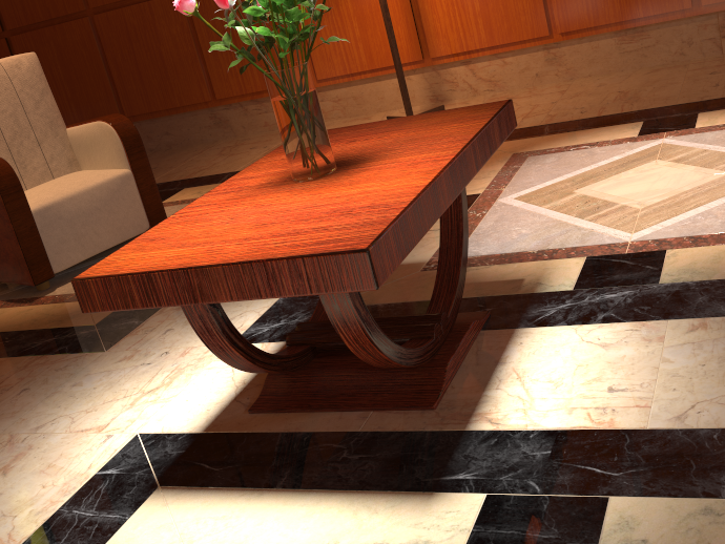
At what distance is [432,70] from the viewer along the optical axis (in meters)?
5.80

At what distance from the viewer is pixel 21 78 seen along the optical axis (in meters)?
4.32

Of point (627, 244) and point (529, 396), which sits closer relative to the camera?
point (529, 396)

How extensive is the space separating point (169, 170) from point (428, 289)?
135 inches

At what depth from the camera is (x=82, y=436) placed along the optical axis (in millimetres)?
2557

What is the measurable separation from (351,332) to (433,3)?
3980mm

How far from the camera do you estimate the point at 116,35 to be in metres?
6.51

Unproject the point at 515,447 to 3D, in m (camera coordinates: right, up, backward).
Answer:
(0.32, -0.37, -1.98)

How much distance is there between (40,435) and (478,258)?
1.45 m

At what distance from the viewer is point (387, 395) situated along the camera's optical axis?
2.31m

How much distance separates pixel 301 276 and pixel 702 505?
2.73 feet

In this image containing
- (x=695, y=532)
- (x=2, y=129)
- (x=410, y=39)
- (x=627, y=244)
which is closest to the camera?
(x=695, y=532)

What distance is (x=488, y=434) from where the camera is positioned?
2056 mm

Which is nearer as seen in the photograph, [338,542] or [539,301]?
[338,542]

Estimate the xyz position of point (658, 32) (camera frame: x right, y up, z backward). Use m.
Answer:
(1.68, 1.36, -5.22)

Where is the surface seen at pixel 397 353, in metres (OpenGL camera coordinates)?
(0.08, -0.19, -2.16)

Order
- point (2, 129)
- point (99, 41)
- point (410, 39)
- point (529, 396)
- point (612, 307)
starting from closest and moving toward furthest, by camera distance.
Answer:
1. point (529, 396)
2. point (612, 307)
3. point (2, 129)
4. point (410, 39)
5. point (99, 41)

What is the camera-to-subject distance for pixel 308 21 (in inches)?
233

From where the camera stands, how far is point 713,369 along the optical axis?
207 cm

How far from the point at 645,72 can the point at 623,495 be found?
154 inches

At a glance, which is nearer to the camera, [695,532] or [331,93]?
[695,532]

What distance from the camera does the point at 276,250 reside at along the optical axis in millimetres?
1859

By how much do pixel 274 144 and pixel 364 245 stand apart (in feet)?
14.0
